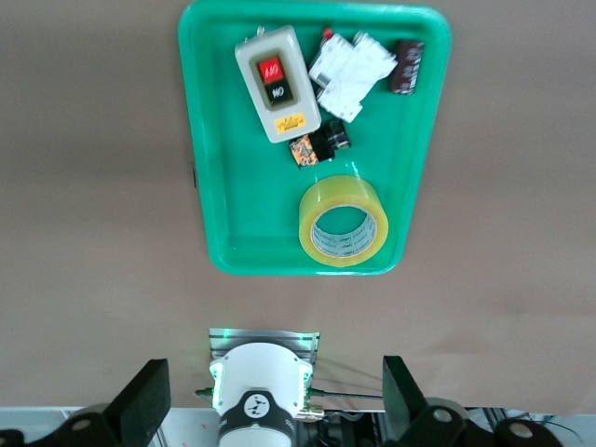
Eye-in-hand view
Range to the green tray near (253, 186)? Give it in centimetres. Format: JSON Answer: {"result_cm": 46.0}
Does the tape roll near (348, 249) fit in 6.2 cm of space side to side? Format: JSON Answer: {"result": false}
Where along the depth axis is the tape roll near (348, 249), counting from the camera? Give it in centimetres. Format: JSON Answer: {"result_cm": 48.0}
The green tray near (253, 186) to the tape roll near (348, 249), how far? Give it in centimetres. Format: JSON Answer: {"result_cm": 14.9}
